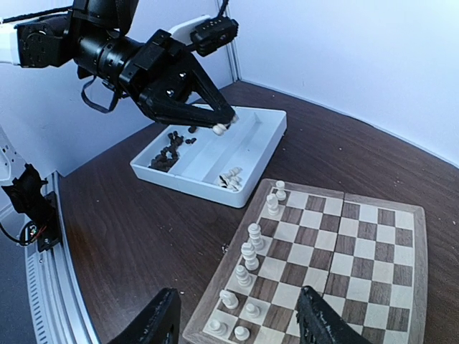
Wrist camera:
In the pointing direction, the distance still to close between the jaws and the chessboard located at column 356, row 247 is 16.3 cm.
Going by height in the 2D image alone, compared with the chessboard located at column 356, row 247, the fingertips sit lower.
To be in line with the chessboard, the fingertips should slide 16.6 cm right.
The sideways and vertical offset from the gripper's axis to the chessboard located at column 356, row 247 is 16.6 cm right and 12.7 cm down.
